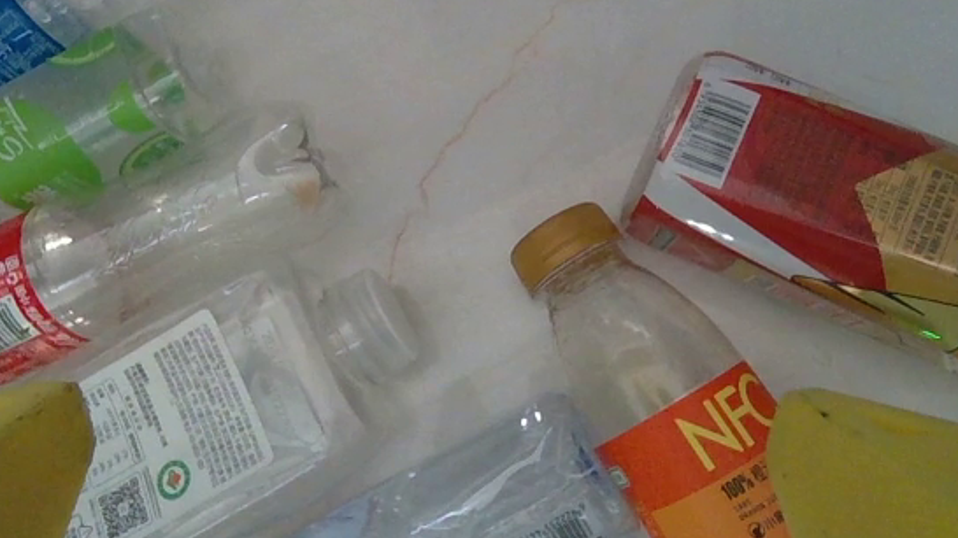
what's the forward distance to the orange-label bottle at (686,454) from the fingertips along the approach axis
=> 7.6 cm
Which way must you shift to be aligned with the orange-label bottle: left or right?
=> Right
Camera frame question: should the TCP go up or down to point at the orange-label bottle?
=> Down
